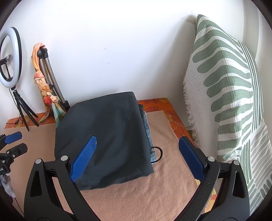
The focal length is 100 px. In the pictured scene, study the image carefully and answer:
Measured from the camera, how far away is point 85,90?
0.39 m

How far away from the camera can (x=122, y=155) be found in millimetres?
208

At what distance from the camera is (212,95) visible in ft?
0.92

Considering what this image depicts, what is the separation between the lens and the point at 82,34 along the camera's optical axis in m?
0.24

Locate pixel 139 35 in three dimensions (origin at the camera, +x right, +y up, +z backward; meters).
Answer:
(0.010, 0.244, -0.295)

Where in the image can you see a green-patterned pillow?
[226, 95]

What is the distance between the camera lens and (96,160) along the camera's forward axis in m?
0.20

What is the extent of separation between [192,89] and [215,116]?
0.13 meters

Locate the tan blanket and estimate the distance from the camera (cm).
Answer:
(144, 195), 19.6 cm

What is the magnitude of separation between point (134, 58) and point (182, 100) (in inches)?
13.97

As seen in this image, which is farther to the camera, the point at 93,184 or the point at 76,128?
the point at 76,128

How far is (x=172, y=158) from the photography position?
27.5cm

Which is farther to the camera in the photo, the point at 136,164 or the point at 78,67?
the point at 78,67

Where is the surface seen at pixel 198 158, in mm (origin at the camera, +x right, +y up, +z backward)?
(50, -41, -67)

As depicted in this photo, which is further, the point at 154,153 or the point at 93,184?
the point at 154,153

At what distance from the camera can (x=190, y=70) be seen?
1.081 feet

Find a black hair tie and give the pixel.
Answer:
(158, 153)

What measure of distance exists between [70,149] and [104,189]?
134mm

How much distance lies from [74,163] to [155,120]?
347mm

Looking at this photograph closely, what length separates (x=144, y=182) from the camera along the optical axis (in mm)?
225

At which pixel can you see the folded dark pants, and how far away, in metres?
[105, 132], 0.249 metres
